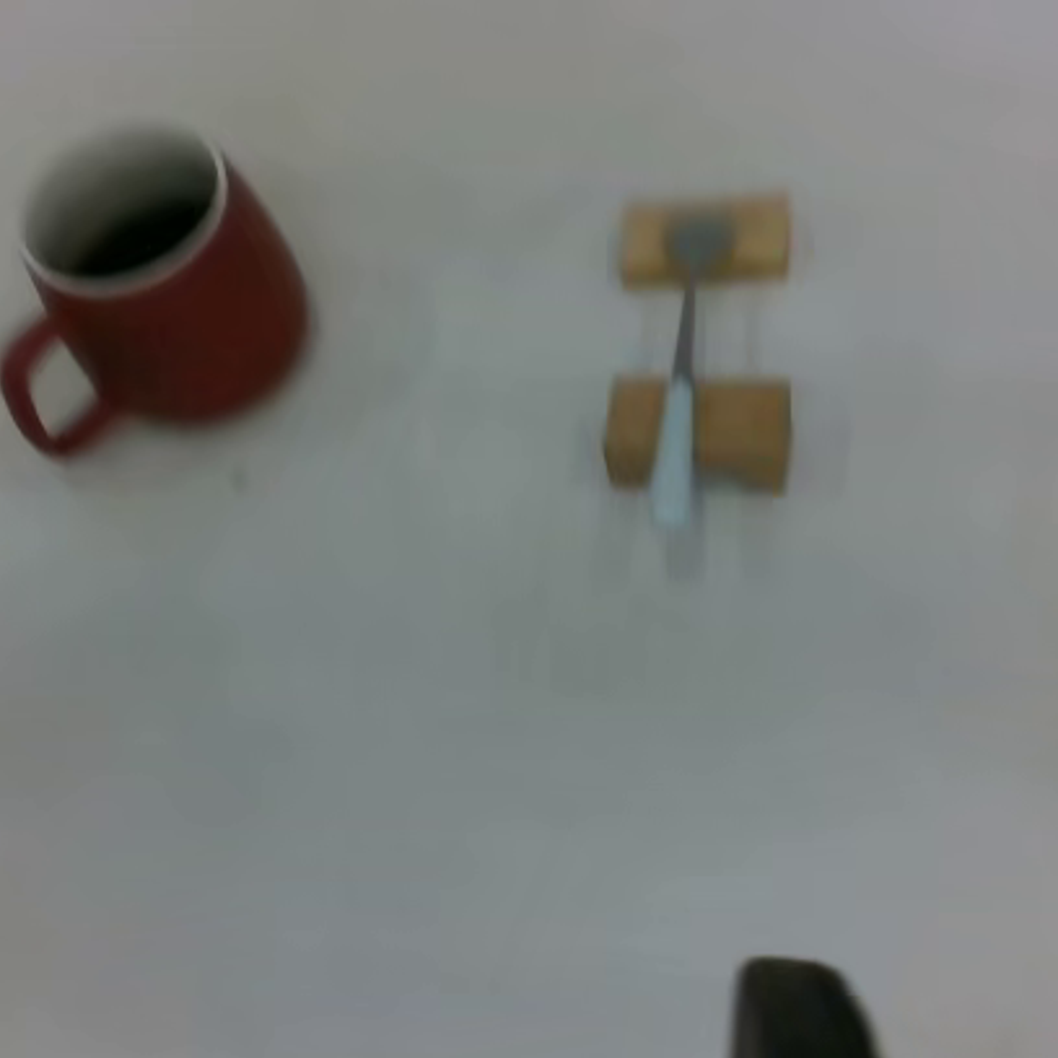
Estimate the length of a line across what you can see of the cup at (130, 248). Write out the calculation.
Real size ≈ 10.4 cm
Endpoints: (104, 136), (172, 421)
Apparent size = √((172 − 104)² + (421 − 136)²) = 293 px
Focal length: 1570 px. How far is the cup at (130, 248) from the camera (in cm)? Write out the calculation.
Distance from the camera = focal length × real size / apparent size = 1570 × 10.4 / 293 = 55.7 cm
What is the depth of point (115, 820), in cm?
54.5
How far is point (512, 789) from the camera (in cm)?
51.9
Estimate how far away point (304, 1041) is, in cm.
49.6
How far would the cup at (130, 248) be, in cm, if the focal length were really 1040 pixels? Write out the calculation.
Distance from the camera = focal length × real size / apparent size = 1040 × 10.4 / 293 = 36.9 cm
